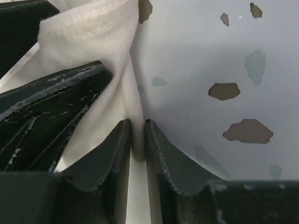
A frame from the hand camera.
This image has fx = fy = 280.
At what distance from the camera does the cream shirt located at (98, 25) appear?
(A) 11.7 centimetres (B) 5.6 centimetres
(A) 11.7 centimetres
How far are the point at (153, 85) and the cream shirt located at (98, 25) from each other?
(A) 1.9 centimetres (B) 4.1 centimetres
(B) 4.1 centimetres
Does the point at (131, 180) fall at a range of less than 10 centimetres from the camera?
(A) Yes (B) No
(B) No
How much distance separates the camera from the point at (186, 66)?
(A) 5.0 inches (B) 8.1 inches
(A) 5.0 inches
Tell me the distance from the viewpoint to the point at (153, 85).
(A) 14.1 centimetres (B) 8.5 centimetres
(A) 14.1 centimetres
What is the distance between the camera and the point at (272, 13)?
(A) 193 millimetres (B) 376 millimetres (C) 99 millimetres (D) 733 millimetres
(C) 99 millimetres
